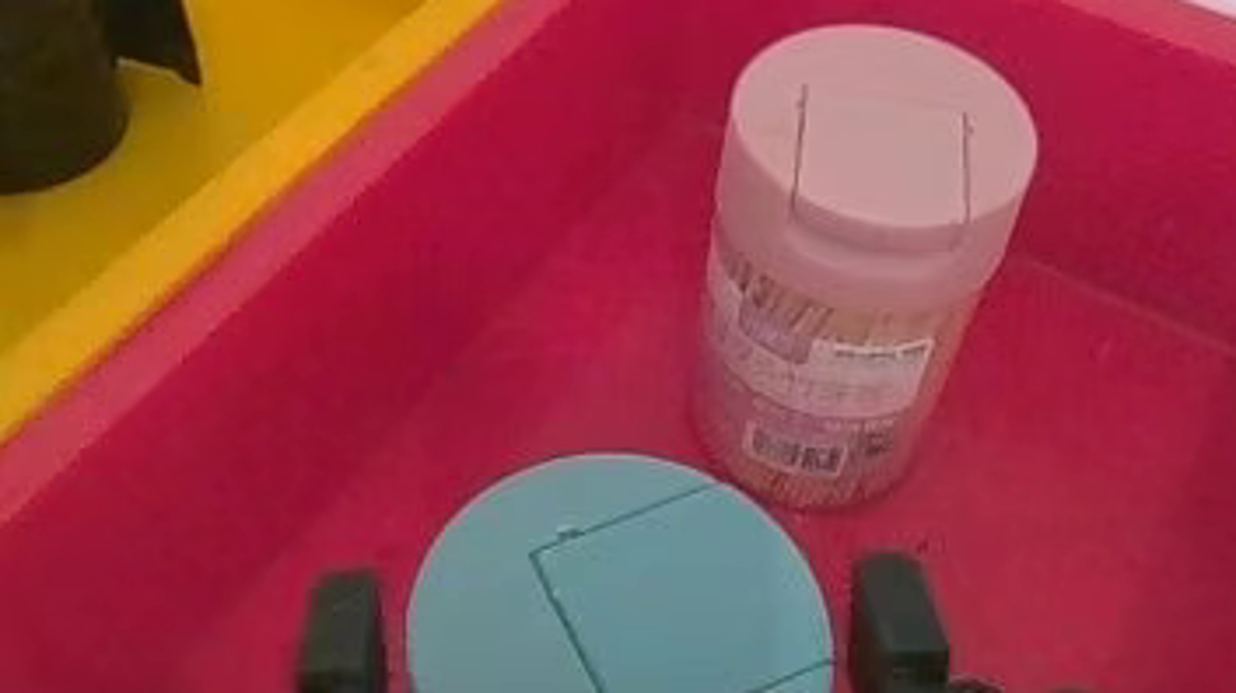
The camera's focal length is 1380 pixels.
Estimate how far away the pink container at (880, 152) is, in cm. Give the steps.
Actual size ≈ 4.4 cm
Edges: (716, 224), (972, 309)
Size in pixels = √((972 − 716)² + (309 − 224)²) = 270 px
Distance = focal length × actual size / size in pixels = 1380 × 4.4 / 270 = 22.5 cm
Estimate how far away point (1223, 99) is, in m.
0.263
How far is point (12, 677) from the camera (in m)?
0.195
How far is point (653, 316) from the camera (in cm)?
29.7
